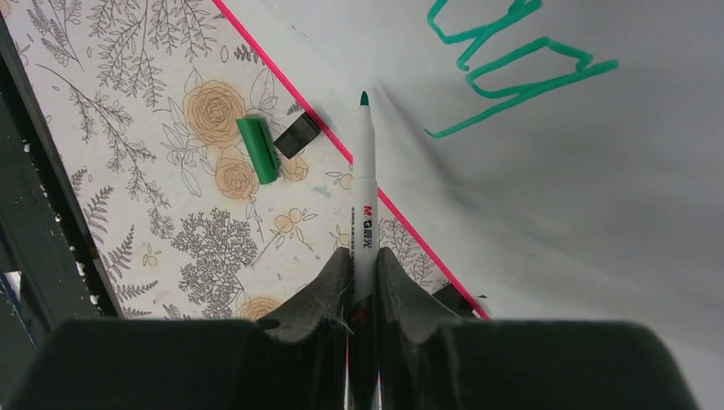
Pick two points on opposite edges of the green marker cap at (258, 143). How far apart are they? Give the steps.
Physical span ≈ 4.0 cm
Edges: (248, 118), (273, 181)
Apparent span = √((273 - 248)² + (181 - 118)²) = 68 px
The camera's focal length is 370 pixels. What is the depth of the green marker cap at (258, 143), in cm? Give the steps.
Distance from the camera = focal length · physical span / apparent span = 370 · 4.0 / 68 = 21.8 cm
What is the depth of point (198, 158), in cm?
23.7
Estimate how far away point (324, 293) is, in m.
0.095
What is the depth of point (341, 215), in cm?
24.1
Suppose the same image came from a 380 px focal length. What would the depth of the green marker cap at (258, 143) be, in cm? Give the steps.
Distance from the camera = focal length · physical span / apparent span = 380 · 4.0 / 68 = 22.4 cm
